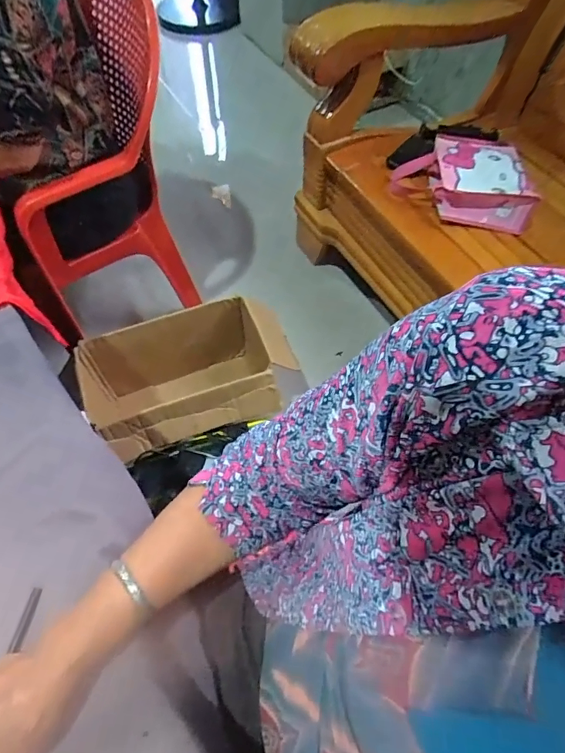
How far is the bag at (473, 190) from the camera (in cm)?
98.0
